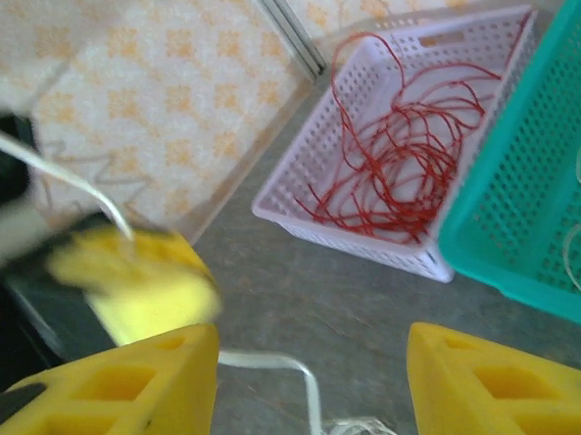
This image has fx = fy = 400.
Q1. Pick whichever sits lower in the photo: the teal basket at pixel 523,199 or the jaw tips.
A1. In the photo, the jaw tips appear lower than the teal basket at pixel 523,199.

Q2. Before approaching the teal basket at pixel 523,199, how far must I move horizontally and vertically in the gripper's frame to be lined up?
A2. To line the gripper up with the teal basket at pixel 523,199 in its own frame, it should move 7.5 in right and 3.6 in down.

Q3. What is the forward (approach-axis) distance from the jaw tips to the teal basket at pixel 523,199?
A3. In the gripper's forward direction, the gap from the tips to the teal basket at pixel 523,199 measures 9.9 in.

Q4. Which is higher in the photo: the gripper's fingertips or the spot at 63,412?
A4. The gripper's fingertips are higher in the photo.

